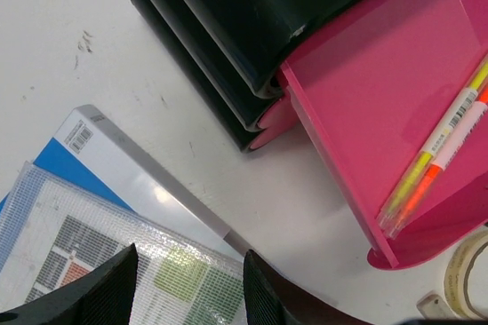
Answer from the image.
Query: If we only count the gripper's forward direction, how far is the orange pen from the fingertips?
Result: 10.9 cm
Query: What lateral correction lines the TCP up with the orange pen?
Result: right: 17.8 cm
